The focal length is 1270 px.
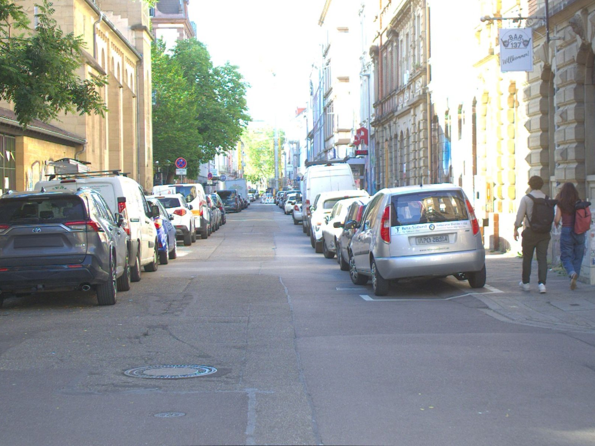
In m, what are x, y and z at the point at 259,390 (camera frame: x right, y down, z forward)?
(-0.29, 1.27, 9.76)

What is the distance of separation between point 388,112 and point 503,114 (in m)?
29.2

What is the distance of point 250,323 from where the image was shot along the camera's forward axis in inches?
596

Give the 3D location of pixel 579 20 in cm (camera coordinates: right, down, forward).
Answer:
(489, -349, 2219)

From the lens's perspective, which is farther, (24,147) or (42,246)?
(24,147)

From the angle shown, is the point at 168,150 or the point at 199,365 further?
the point at 168,150

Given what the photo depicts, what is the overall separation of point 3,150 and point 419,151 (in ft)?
69.1

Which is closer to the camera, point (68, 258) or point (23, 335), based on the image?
point (23, 335)

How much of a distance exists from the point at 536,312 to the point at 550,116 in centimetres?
1002

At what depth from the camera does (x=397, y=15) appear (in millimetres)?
56213

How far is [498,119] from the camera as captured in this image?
31.5 m

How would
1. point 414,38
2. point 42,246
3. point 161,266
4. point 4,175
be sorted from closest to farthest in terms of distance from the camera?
point 42,246 < point 161,266 < point 4,175 < point 414,38

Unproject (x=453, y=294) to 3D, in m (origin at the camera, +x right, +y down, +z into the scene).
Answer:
(2.34, 1.06, 19.16)

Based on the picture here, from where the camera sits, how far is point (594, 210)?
18.1 m

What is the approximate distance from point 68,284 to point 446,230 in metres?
5.58

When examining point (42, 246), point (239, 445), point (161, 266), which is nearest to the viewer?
point (239, 445)

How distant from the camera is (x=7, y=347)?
12956mm

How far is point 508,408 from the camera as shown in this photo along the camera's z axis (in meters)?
8.89

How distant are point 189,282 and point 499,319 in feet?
26.4

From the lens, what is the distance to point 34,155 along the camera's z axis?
36.5 meters

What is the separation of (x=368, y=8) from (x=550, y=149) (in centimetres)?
4974

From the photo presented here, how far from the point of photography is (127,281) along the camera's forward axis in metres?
20.3

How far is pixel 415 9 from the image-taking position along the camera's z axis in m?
47.3
